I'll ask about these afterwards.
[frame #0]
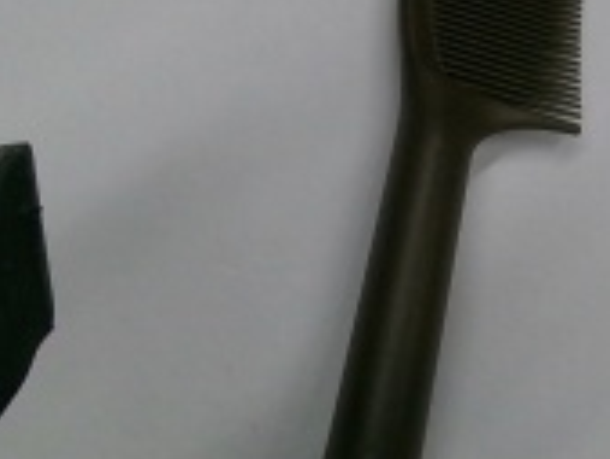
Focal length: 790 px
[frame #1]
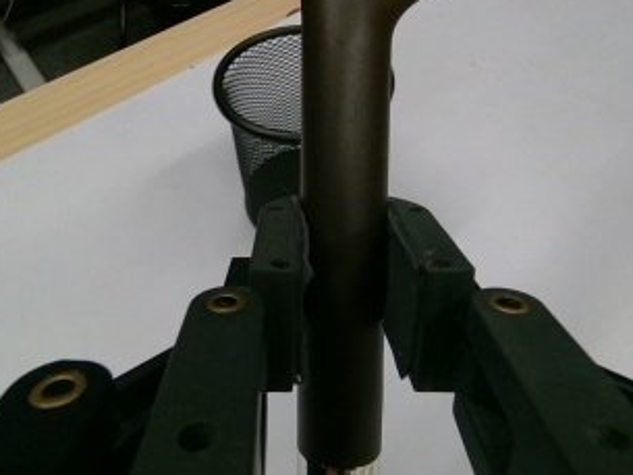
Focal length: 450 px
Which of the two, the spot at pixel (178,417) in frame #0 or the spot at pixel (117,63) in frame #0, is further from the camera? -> The spot at pixel (117,63) in frame #0.
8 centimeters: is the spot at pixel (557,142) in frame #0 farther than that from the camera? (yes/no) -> Yes.
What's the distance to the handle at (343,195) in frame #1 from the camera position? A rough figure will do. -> ~9 centimeters.
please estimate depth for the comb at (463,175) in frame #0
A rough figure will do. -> ~18 centimeters.
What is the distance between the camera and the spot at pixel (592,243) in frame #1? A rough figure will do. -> ~28 centimeters.
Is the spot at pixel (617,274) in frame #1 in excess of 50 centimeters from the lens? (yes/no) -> No.
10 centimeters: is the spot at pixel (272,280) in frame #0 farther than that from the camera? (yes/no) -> Yes.
